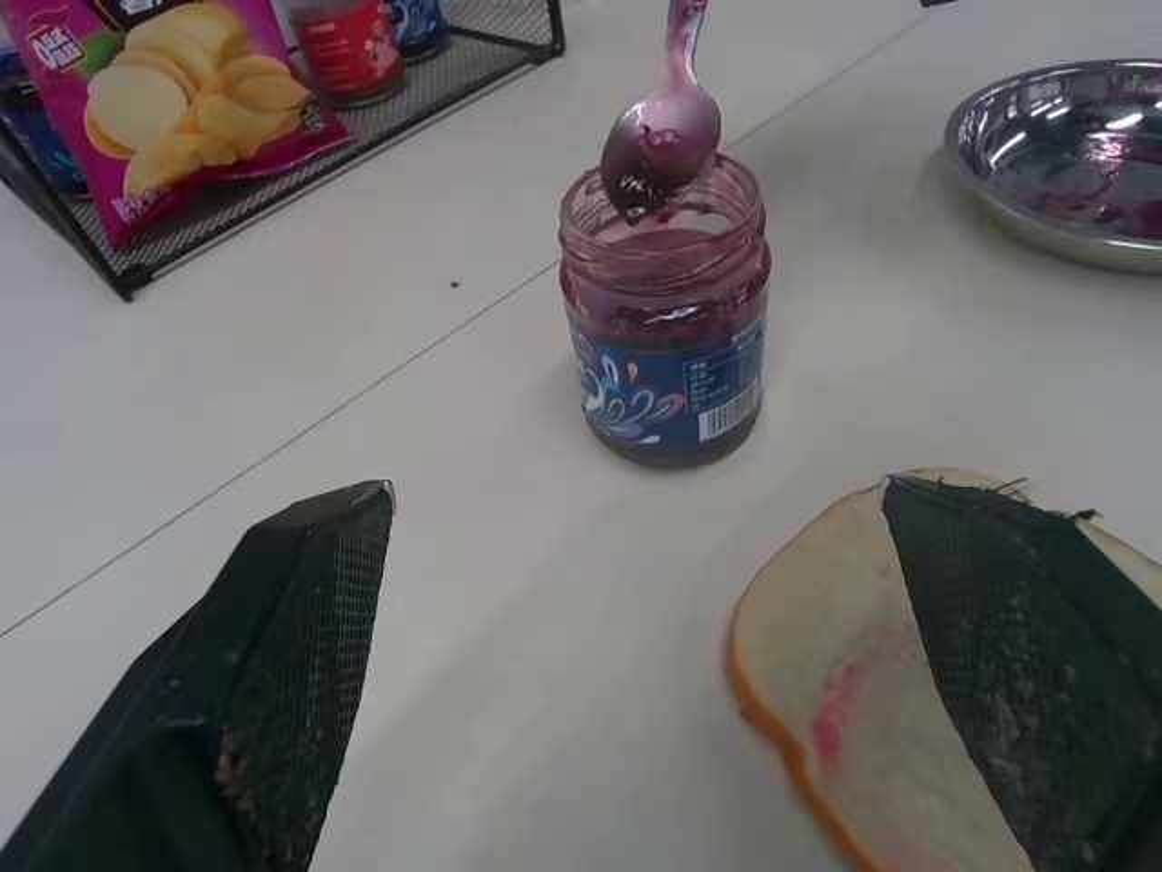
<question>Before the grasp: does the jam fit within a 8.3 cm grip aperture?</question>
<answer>yes</answer>
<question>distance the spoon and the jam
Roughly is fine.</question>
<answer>The real-world distance between the spoon and the jam is approximately 5 cm.</answer>
